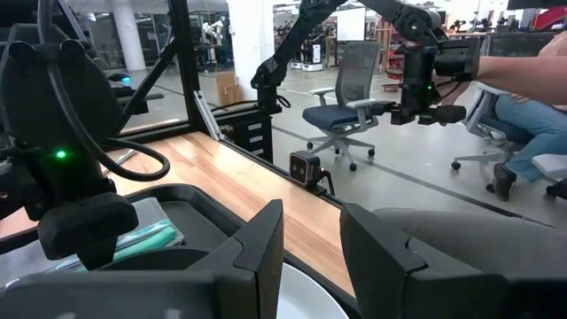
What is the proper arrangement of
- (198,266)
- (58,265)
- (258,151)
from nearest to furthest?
(198,266) → (58,265) → (258,151)

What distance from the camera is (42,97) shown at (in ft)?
0.575

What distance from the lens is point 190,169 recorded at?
598mm

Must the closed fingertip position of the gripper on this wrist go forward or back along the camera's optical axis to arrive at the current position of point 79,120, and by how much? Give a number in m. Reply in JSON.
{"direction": "forward", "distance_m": 0.074}

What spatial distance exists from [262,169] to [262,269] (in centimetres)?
51.4

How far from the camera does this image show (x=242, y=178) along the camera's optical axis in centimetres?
54.3

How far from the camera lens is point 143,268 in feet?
0.991

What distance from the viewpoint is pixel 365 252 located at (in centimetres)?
7.9

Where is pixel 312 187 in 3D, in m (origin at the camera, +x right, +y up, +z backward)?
(0.044, -0.041, -0.483)

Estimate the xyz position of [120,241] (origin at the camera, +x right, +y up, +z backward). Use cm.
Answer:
(-19.7, -9.4, -34.0)

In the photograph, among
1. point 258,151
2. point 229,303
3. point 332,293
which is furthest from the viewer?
point 258,151

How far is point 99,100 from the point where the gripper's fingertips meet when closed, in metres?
0.176

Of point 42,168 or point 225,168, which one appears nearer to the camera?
point 42,168

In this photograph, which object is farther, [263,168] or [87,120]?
[263,168]

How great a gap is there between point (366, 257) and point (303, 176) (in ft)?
1.318

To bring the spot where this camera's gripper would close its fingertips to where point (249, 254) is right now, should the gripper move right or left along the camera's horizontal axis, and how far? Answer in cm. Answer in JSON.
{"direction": "left", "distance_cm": 1.8}

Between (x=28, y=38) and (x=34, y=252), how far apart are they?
11.71 inches

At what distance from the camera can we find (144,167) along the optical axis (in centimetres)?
62.2

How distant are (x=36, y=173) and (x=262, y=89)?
806 millimetres

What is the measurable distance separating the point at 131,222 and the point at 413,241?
0.227m

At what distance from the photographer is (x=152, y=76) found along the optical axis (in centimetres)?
74.0

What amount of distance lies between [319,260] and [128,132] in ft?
2.277

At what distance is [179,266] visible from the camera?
30.2cm

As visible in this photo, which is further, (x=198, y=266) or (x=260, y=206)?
(x=260, y=206)

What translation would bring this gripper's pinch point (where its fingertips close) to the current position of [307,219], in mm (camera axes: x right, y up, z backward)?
(21, -61, -299)

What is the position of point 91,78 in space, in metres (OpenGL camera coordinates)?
(-0.131, 0.057, -0.191)

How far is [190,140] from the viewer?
0.774 m
